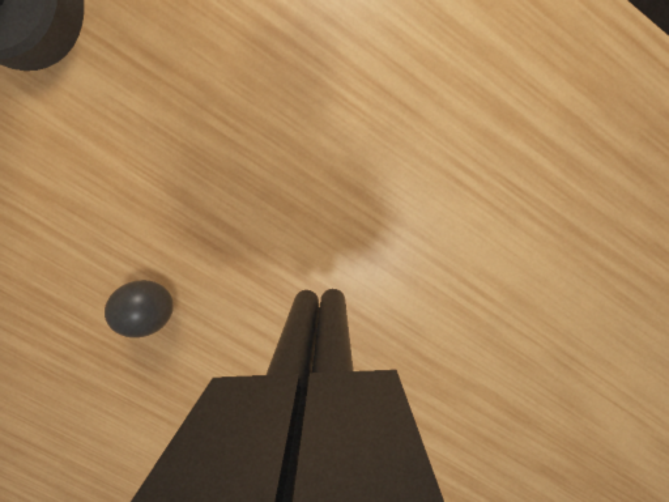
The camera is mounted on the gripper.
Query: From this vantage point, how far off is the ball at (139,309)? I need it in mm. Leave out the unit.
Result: 180
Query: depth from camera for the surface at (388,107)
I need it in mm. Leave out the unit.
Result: 186
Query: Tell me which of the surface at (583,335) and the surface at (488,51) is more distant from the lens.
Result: surface at (583,335)
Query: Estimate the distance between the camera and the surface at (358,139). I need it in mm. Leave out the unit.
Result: 191
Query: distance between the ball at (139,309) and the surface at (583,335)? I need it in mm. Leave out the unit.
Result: 323
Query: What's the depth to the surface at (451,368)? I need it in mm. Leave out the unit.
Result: 225
